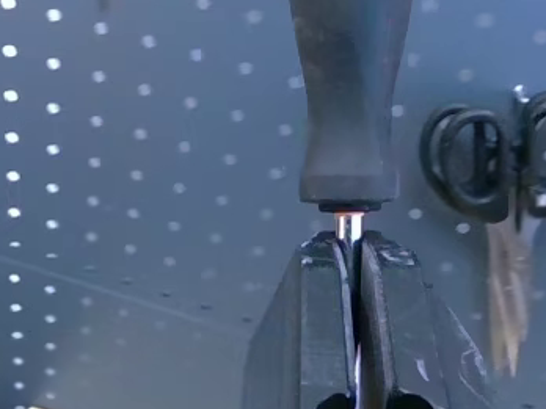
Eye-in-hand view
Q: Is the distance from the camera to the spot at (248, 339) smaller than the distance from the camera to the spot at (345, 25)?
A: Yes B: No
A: B: No
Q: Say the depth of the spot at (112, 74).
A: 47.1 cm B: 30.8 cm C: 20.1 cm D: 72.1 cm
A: B: 30.8 cm
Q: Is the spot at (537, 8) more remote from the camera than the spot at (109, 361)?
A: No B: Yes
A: A: No
